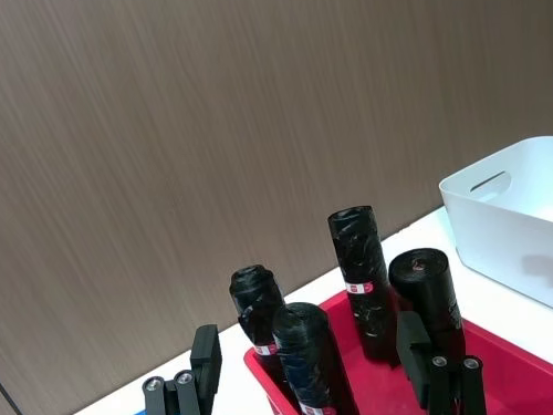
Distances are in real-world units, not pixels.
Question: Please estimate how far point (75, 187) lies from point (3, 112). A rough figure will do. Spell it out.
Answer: ten centimetres

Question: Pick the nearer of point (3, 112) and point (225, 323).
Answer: point (3, 112)

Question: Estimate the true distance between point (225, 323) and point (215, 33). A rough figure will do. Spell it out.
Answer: thirty-eight centimetres

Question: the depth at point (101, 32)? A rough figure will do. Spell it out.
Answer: forty-eight centimetres

